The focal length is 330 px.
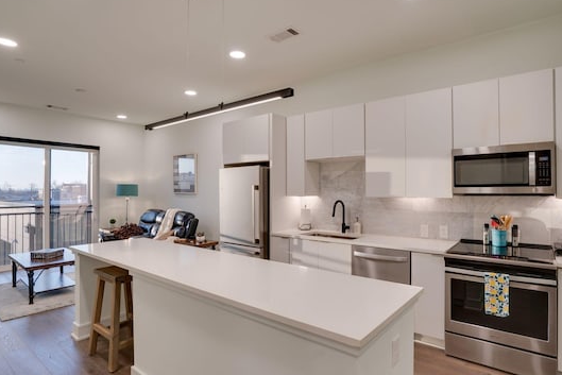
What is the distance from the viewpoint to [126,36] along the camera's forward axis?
336 cm

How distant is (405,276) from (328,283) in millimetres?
1480

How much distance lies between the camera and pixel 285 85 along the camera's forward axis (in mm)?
4801

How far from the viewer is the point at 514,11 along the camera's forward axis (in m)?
2.68

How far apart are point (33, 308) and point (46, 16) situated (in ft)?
10.7

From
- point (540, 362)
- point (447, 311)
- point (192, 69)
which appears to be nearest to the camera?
point (540, 362)

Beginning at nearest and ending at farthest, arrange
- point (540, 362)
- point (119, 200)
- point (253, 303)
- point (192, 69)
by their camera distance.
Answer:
point (253, 303)
point (540, 362)
point (192, 69)
point (119, 200)

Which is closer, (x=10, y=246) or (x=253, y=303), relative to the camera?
(x=253, y=303)

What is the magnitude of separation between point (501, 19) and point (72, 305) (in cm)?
559

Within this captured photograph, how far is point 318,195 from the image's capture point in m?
4.31

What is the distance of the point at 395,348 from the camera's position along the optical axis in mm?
1454

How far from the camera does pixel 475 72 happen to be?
3145 millimetres

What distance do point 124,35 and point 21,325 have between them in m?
3.19

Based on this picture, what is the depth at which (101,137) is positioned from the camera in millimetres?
7130

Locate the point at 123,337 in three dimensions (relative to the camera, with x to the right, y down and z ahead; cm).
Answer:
(-151, 145, 324)

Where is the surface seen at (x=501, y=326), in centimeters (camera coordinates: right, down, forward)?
(170, 107, 241)

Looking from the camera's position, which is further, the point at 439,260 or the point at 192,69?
the point at 192,69

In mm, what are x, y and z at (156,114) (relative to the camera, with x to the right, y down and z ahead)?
(-2436, -1443, 6694)

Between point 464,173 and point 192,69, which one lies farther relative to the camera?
point 192,69

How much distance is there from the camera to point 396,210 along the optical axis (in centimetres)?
361

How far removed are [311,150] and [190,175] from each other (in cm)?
336

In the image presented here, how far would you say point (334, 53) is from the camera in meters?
3.64

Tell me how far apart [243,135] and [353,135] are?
5.14 ft
